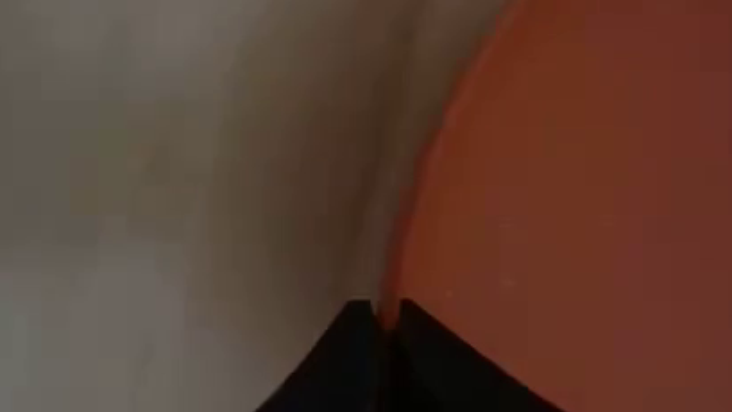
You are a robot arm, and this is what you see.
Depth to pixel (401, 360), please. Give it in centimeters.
8.4
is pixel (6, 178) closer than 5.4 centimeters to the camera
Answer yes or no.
No
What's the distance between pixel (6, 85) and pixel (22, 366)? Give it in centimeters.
5.7
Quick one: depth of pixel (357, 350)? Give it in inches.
3.2
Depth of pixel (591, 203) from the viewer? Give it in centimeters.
14.3
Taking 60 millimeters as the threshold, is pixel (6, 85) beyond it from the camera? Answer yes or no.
Yes
